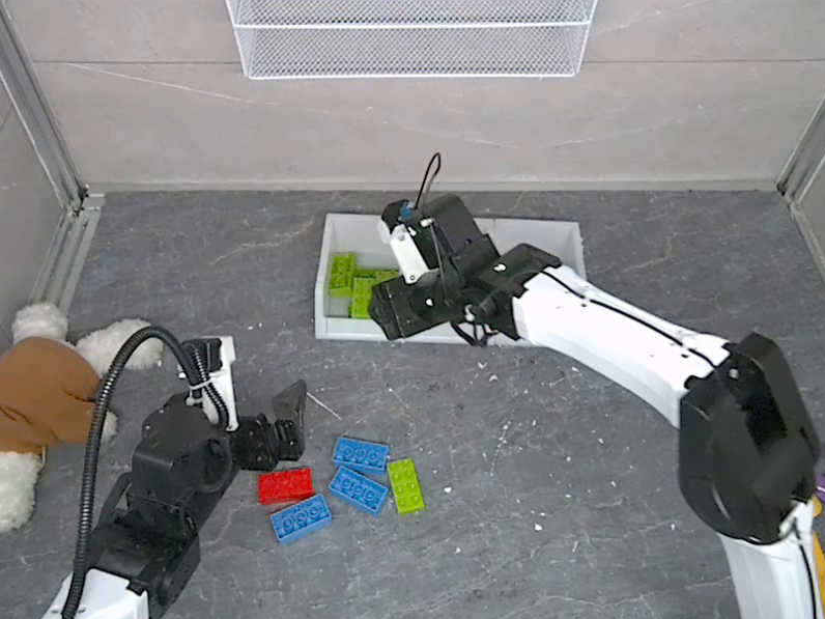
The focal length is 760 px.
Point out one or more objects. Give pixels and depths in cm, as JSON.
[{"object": "red lego brick", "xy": [275, 486], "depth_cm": 89.3}, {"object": "green lego brick upright", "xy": [407, 488], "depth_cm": 90.4}, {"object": "blue lego brick", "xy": [351, 487], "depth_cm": 89.2}, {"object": "blue lego brick", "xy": [373, 457], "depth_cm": 91.9}, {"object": "white brown plush toy", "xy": [31, 402], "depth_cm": 90.5}, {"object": "blue lego brick", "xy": [290, 525], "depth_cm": 87.2}]
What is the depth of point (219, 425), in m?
0.704
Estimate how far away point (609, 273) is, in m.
1.131
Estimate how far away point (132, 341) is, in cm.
60.2
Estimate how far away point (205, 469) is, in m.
0.651
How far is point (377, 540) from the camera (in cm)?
87.4
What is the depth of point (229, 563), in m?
0.857
